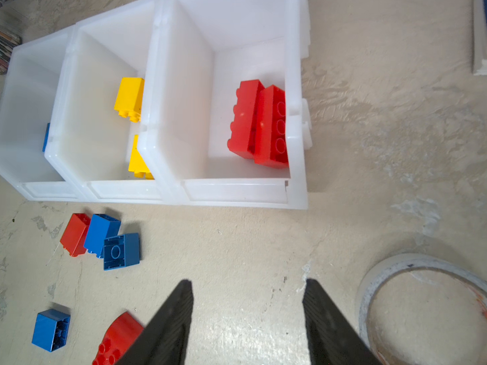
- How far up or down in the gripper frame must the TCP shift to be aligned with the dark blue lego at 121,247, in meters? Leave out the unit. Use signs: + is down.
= 0.099
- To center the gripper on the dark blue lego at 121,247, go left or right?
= left
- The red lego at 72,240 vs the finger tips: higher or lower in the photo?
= higher
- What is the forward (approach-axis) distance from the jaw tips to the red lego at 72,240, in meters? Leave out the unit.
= 0.155
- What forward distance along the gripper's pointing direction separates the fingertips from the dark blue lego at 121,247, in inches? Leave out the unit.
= 4.9
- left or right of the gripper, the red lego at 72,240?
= left
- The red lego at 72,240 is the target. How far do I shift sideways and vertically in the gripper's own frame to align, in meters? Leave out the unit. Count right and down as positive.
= [-0.217, 0.117]
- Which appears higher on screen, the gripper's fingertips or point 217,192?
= point 217,192
